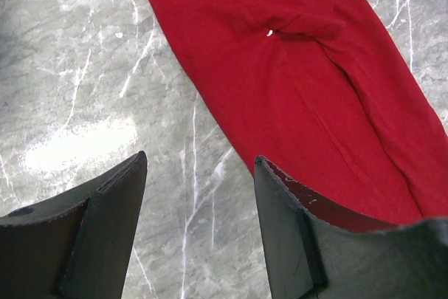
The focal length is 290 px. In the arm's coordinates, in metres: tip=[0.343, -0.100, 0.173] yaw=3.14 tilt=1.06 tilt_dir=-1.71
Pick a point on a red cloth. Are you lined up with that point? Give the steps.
Red cloth: pixel (320, 96)
Where the gripper would land if it went straight down: (169, 167)
Gap right in the image ~ 0.177 m
Gap up in the image ~ 0.086 m
Image right, in the arm's axes = (cos(yaw), sin(yaw)) = (cos(3.14), sin(3.14)) = (-1.000, 0.002)
Image up, in the arm's axes = (-sin(yaw), cos(yaw)) = (-0.002, -1.000)
Move = gap right * image right + gap up * image up = 0.177 * (-1.000, 0.002) + 0.086 * (-0.002, -1.000) = (-0.177, -0.086) m
New position = tip + move = (0.343, -0.100) + (-0.177, -0.086) = (0.166, -0.186) m
Distance to move = sqrt((-0.177)**2 + (-0.086)**2) = 0.197 m
Lined up (within 0.02 m)? 0.197 >= 0.02, so no
